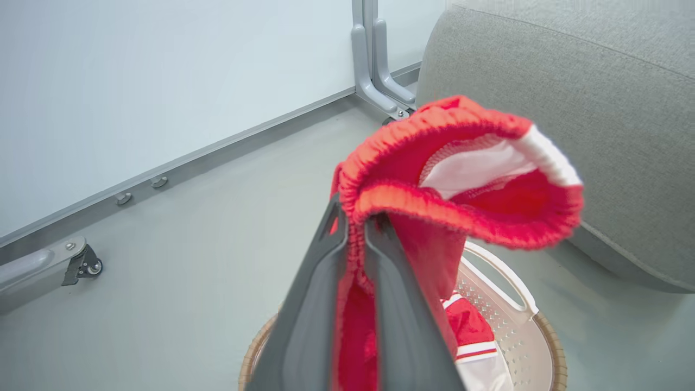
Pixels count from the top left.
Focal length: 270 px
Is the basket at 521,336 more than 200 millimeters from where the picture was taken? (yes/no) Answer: Yes
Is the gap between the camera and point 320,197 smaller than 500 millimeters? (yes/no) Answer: No
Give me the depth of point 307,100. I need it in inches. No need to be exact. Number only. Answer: 28
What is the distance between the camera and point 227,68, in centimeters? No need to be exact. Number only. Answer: 55
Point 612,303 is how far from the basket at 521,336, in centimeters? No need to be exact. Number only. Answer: 26
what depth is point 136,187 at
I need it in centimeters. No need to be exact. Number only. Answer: 66
